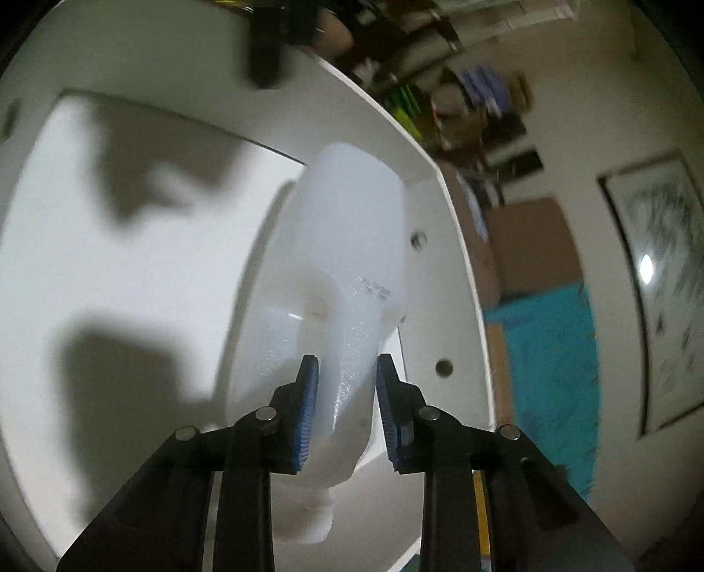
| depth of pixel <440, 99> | 129.1 cm |
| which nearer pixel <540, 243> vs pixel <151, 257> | pixel <151, 257> |
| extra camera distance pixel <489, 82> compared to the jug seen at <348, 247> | 102.2 cm |
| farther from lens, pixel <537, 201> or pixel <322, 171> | pixel <537, 201> |
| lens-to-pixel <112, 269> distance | 10.9 cm |
